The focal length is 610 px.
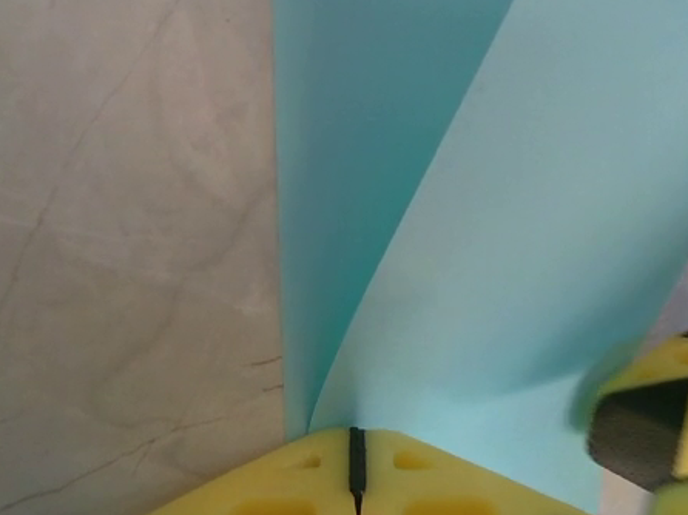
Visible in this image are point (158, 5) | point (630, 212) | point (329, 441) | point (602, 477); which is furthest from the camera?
point (602, 477)

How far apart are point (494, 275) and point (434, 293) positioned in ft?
0.051

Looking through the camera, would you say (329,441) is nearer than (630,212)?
Yes

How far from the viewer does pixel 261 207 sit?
7.5cm

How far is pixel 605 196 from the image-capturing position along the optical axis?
0.128m

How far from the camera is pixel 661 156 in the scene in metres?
0.142

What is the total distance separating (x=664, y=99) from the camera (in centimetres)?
13.6

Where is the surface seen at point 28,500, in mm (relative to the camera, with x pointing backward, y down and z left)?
(-65, 26, 33)

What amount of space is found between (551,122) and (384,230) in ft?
0.139

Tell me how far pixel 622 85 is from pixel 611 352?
65 millimetres

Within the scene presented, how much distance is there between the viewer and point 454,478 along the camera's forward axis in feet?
0.241

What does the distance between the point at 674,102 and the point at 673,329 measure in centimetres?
7.2

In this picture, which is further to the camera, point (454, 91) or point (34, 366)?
point (454, 91)

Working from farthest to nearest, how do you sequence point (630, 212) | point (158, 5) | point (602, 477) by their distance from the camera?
point (602, 477)
point (630, 212)
point (158, 5)

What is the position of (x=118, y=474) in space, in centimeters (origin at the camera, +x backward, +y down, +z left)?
(-7.1, 2.5, 2.6)

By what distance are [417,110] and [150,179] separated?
0.041m

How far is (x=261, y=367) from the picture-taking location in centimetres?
8.1

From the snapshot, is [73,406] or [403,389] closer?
[73,406]

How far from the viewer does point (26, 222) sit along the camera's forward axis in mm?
58

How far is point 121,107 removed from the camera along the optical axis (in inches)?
2.40

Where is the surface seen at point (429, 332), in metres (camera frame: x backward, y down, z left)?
(-0.101, 0.012, -0.014)

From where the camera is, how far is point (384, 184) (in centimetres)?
8.7
